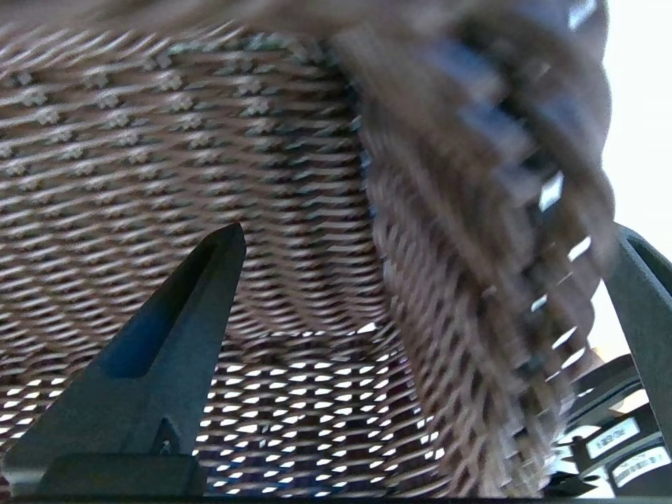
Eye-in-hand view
Operator: Depth estimate for the point at (670, 338), please.
A) 4.3 centimetres
B) 8.4 centimetres
Robot: B)
Operator: I want to know how far the point at (337, 354) is from the camera.
A) 20.4 centimetres
B) 29.6 centimetres
Robot: A)
Operator: Has the point at (381, 374) got more than 10 centimetres of space between it and the camera?
A) Yes
B) No
Robot: A)
Operator: Please verify whether the lens is less than 44 centimetres from the point at (17, 339).
A) Yes
B) No
Robot: A)
